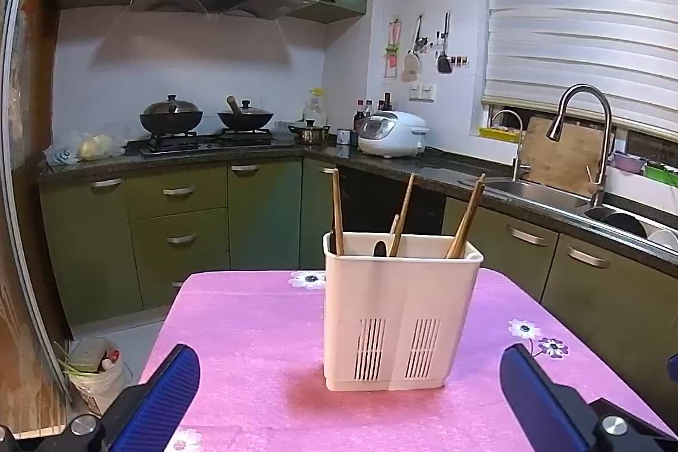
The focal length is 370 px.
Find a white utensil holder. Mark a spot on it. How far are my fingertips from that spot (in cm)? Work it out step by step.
Where the fingertips would meet: at (348, 342), depth ≈ 13.1 cm
White utensil holder: at (397, 314), depth ≈ 32.6 cm
Forward = object depth − fingertip depth = 32.6 − 13.1 = 19.5 cm
Right of the fingertips ≈ 4.4 cm
Down from the fingertips ≈ 2.6 cm
Total distance = √(forward² + right² + down²) = √(19.5² + 4.4² + 2.6²) = 20.2 cm
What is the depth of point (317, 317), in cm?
49.8
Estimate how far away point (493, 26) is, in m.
1.45
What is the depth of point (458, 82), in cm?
162.6
